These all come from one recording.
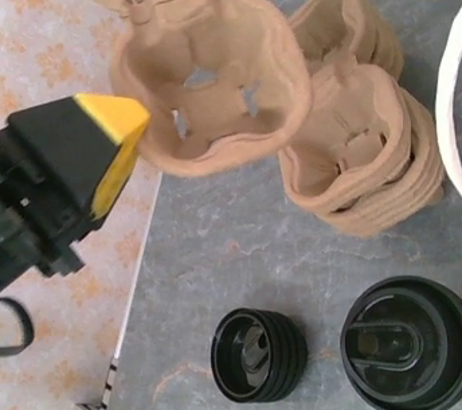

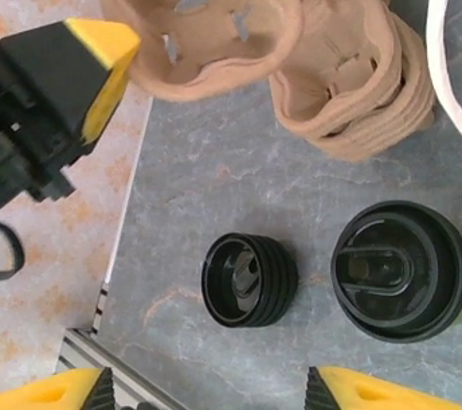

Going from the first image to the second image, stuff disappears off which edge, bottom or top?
top
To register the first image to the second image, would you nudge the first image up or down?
up
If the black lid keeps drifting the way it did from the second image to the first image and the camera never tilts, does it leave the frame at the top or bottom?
bottom
